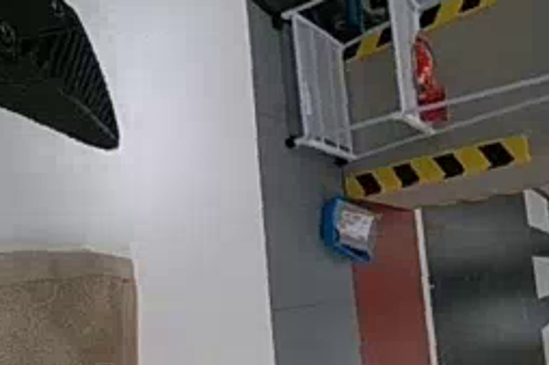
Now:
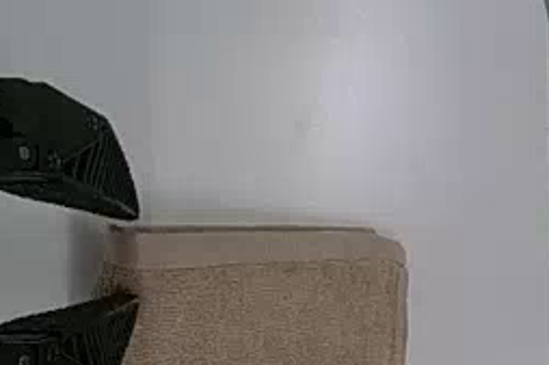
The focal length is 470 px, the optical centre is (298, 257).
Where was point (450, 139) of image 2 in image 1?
[153, 82]
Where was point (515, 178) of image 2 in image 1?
[221, 127]
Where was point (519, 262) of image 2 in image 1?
[229, 199]
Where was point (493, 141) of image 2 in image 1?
[198, 92]
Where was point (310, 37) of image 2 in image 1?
out of view
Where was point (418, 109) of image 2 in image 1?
[116, 49]
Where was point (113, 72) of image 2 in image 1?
out of view
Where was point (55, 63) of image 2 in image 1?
out of view
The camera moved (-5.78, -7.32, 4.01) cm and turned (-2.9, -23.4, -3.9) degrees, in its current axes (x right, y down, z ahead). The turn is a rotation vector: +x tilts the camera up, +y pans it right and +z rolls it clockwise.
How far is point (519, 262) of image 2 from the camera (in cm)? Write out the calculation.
Same point in image 1: (229, 199)
Lens distortion: small
Corrected for the turn = (229, 199) rotated by (2.9, 23.4, 3.9) degrees = (430, 175)
Shift in x = 430 - 519 = -89 px
Pixels from centre = 430 - 298 = 132 px
Depth = (focal length * move right - pixels from centre * move ahead) / shift = (470 * (-5.78) - 132 * 4.01) / (-89) = (-2716.6 - 529.32) / (-89) = -3245.92 / (-89) = 36.5 cm
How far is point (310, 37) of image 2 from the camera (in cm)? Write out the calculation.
Same point in image 1: out of view, so can't triangulate
Estimated depth ~ 27.1 cm
